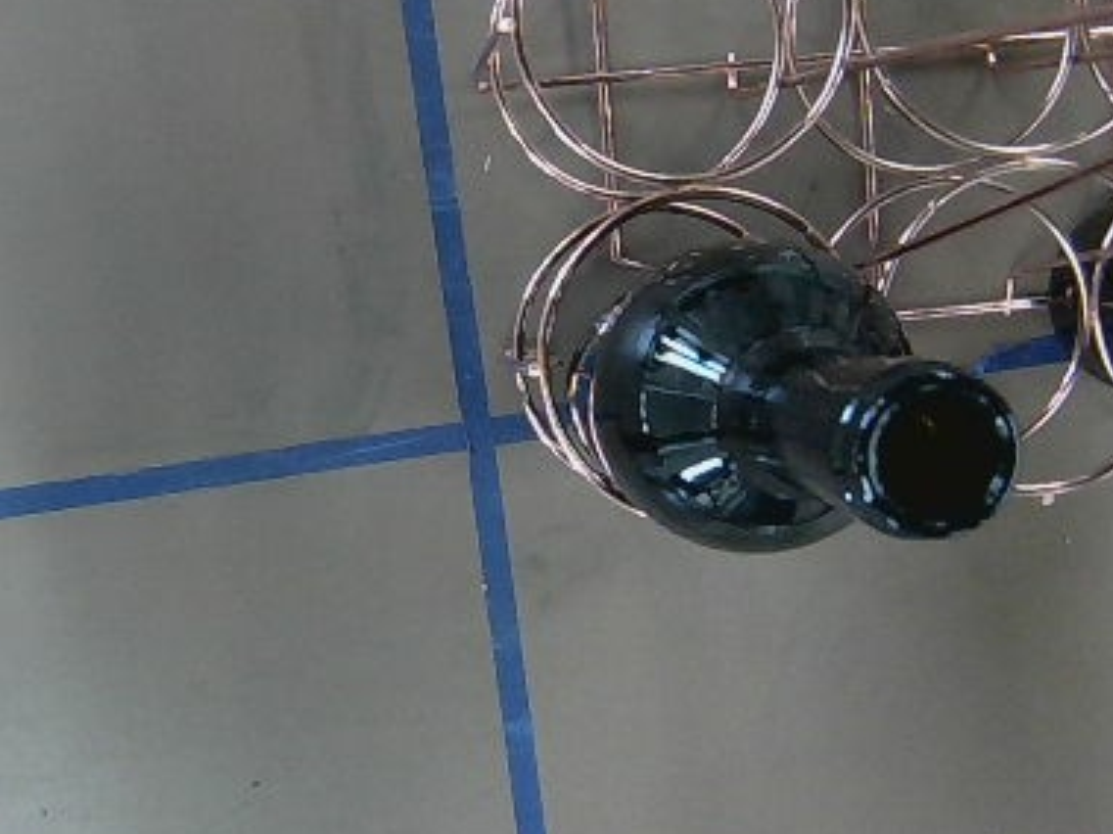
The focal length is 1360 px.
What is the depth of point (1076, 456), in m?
0.465
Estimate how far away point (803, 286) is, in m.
0.295
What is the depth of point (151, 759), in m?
0.466
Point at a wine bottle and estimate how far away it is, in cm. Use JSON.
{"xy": [756, 403], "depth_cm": 27.0}
